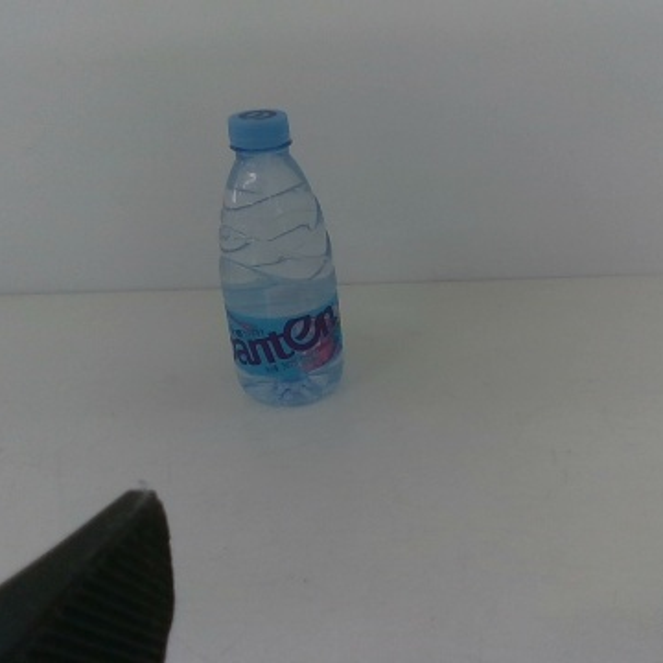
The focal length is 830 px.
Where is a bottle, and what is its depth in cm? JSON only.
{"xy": [279, 282], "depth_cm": 46.0}
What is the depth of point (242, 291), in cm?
46.4
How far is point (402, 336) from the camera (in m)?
0.575
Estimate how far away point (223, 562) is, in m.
0.378
